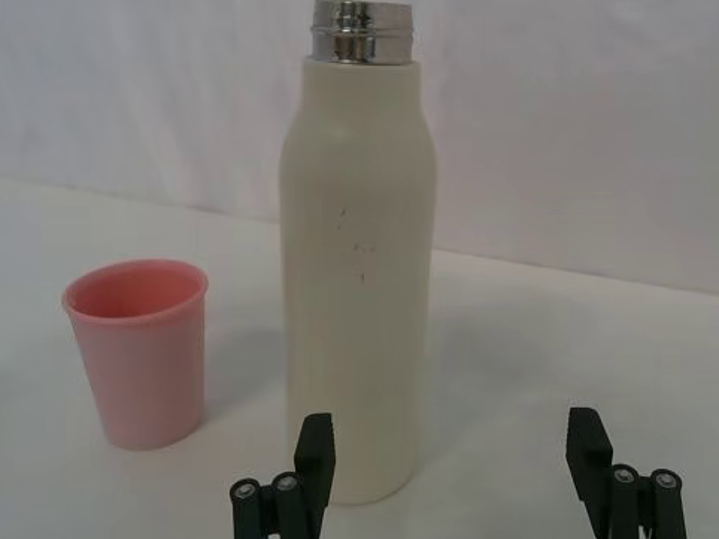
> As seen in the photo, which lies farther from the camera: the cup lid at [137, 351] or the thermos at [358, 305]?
The cup lid lies farther out.
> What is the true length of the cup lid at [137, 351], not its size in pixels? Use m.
My estimate is 0.10 metres.
